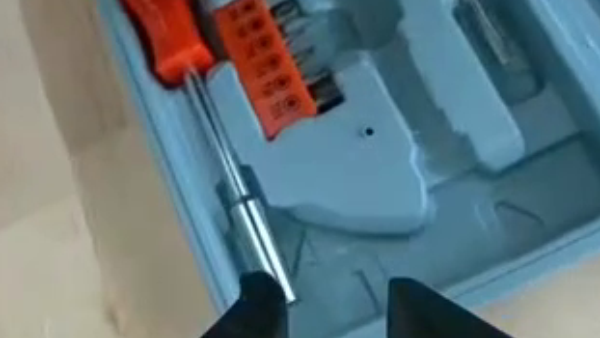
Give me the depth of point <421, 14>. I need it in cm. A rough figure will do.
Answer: Point <421, 14> lies at roughly 19 centimeters from the camera.
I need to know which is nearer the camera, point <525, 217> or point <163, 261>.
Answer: Between point <525, 217> and point <163, 261>, the one more in the foreground is point <525, 217>.
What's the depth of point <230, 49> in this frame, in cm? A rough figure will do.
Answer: In this image, the depth of point <230, 49> is roughly 20 centimeters.
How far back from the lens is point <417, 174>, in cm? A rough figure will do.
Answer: The depth at point <417, 174> is 18 centimeters.
